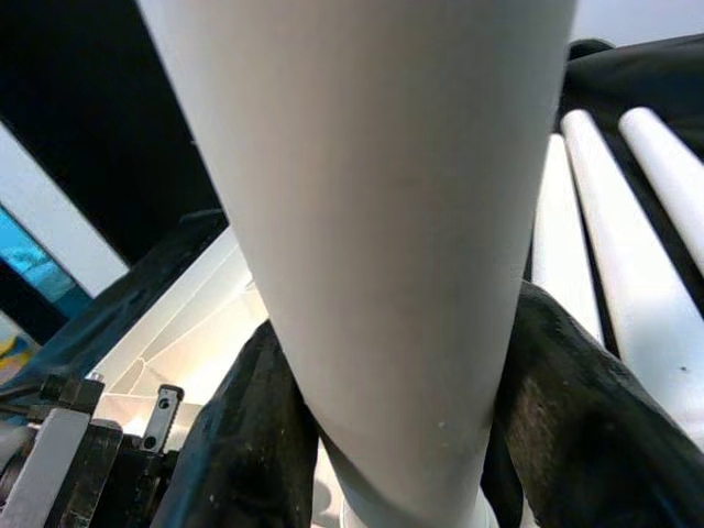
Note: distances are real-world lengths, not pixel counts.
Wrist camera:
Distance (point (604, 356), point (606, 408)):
0.8 centimeters
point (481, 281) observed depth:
5.3 centimeters
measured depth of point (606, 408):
5.6 centimeters
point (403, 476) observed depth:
6.9 centimeters
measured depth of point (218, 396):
6.2 centimeters
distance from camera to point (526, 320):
6.8 centimeters
